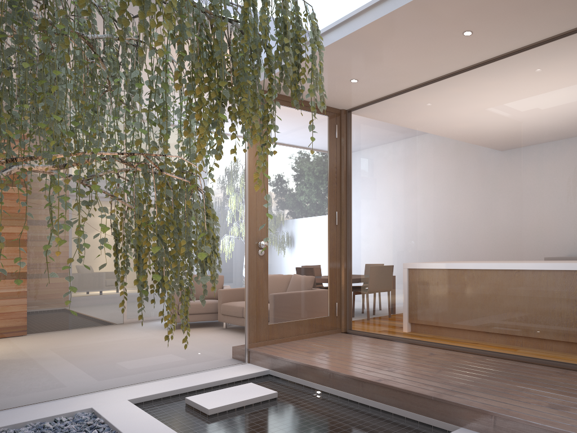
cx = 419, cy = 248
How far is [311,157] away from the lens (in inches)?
196

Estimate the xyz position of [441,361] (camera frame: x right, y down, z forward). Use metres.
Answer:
(0.17, 0.89, 3.74)

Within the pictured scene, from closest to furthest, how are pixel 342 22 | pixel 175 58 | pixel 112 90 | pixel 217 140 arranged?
pixel 217 140 → pixel 112 90 → pixel 342 22 → pixel 175 58

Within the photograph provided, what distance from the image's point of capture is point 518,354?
12.3 ft

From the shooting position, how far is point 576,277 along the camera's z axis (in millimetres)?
3427

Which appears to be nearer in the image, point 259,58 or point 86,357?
point 259,58

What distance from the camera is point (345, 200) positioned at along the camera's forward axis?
523cm

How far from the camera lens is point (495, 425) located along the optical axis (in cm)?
254

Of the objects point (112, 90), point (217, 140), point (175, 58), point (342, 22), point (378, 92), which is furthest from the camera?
point (378, 92)

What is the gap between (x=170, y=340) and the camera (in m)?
3.95

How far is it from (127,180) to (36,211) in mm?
1857

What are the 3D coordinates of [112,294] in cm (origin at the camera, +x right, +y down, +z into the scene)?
(-237, 35, 365)

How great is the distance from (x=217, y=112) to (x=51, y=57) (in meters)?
0.45

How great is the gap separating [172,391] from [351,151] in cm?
289

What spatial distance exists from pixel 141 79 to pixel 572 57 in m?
2.81

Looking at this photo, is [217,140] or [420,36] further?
[420,36]

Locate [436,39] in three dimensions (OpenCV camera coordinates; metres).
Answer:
(0.08, -1.57, 3.56)

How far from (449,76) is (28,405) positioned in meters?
4.04

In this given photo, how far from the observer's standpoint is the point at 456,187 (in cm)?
419

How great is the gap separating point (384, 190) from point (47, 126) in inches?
146

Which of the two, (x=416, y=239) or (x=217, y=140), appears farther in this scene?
(x=416, y=239)

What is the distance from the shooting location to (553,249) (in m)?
3.55

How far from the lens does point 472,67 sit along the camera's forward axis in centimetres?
407
